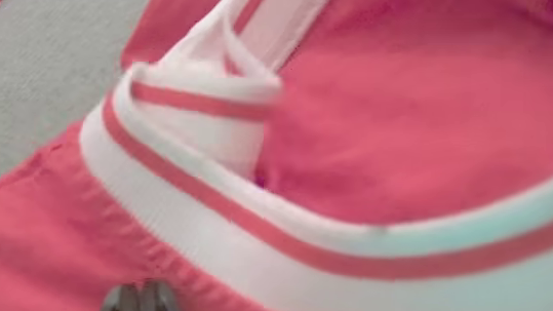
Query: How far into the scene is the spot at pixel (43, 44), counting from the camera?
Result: The camera is separated from the spot at pixel (43, 44) by 0.242 meters.
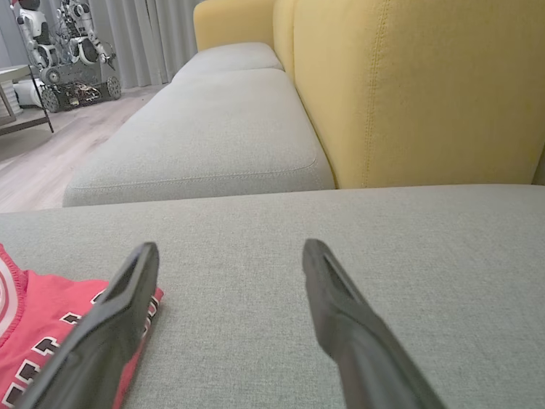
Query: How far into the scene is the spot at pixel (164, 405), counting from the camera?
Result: The camera is separated from the spot at pixel (164, 405) by 0.232 meters.
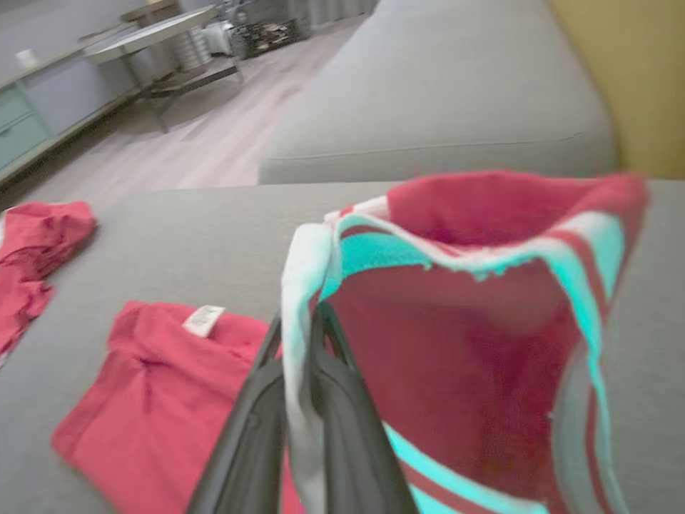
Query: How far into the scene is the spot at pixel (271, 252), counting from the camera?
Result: The camera is separated from the spot at pixel (271, 252) by 0.349 meters.
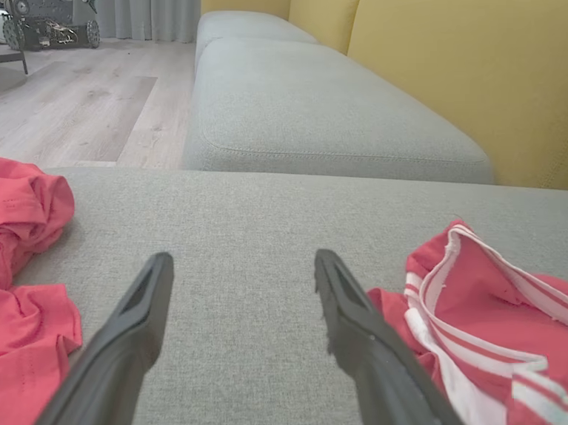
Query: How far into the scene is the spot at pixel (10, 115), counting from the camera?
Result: The camera is separated from the spot at pixel (10, 115) by 1.436 meters.
